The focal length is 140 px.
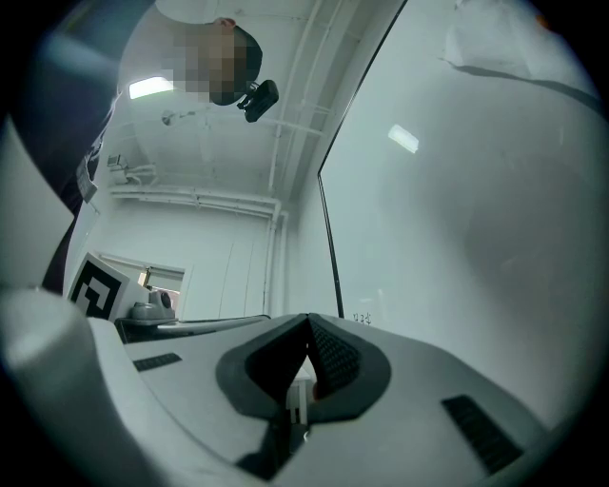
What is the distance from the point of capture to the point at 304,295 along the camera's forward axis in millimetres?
1732

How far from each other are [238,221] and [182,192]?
1.003 m

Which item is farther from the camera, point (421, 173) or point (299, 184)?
point (299, 184)

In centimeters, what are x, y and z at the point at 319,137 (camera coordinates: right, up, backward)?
(15.3, 150.6, -176.1)

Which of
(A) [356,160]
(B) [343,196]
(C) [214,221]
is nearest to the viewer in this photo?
(A) [356,160]

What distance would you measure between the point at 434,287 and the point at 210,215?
267.9cm

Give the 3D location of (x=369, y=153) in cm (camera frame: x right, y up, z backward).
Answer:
(12.5, 18.5, -25.3)

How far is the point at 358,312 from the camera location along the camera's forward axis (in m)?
0.244

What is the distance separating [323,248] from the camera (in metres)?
1.307

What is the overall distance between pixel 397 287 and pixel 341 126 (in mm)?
498

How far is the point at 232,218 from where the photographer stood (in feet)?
7.139

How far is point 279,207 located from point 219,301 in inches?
59.27

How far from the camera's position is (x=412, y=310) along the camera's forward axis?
0.476 feet

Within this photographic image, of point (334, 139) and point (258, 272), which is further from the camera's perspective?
point (258, 272)

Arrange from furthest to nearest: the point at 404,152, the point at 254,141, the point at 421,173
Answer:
the point at 254,141
the point at 404,152
the point at 421,173

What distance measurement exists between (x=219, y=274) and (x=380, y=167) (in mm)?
2068

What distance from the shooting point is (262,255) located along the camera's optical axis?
6.672ft

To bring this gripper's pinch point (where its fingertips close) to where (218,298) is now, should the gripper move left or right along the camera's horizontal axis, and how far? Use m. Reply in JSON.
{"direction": "left", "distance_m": 1.129}

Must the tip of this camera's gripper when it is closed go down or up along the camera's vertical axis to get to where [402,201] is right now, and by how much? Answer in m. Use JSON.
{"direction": "up", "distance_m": 0.114}

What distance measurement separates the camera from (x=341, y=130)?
1.271 ft

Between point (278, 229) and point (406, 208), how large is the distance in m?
2.278

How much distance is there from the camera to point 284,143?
1.883 metres

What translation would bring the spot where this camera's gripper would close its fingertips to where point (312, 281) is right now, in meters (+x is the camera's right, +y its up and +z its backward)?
(0.051, -0.348, -1.397)

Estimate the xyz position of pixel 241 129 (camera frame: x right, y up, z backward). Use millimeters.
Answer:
(-992, 1681, -1677)

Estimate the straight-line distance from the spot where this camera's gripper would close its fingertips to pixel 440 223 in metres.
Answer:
0.172

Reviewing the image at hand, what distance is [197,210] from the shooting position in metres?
2.050

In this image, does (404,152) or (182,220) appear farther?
(182,220)
